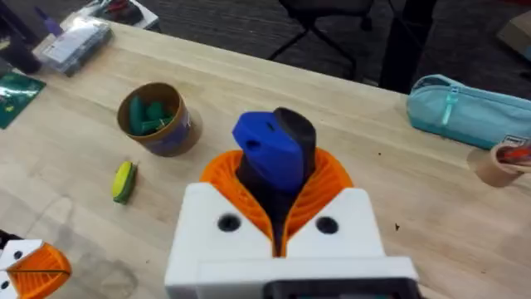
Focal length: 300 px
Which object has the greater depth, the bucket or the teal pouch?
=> the bucket
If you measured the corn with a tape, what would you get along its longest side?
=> Roughly 0.091m at its longest.
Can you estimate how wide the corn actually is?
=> I'd put it at 0.044m.
